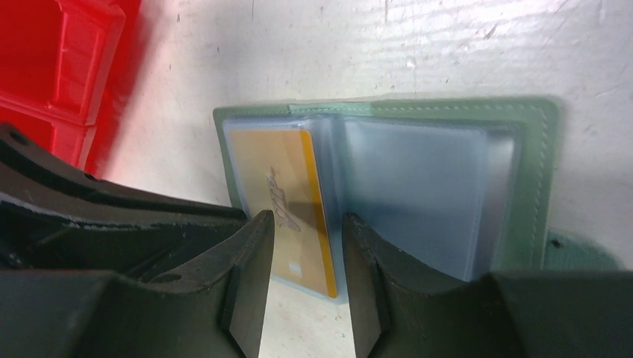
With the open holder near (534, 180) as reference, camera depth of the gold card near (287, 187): farther.
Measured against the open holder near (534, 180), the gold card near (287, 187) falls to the left in the image.
